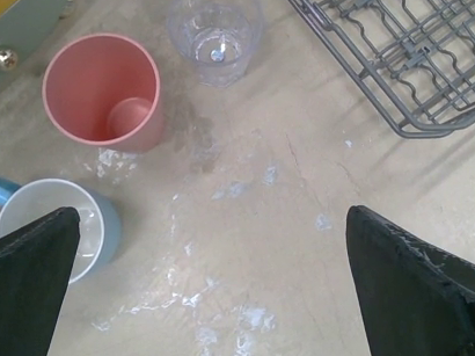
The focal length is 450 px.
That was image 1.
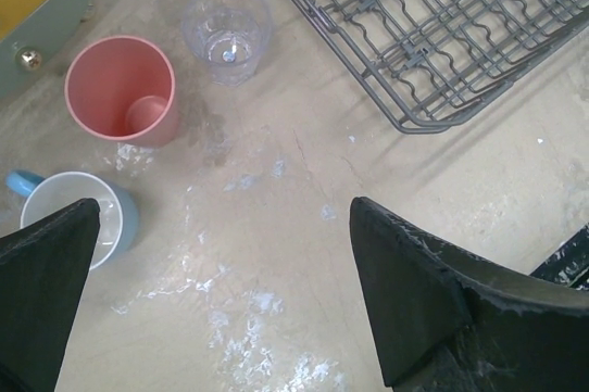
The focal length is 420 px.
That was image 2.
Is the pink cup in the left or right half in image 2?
Left
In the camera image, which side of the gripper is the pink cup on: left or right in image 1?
Left
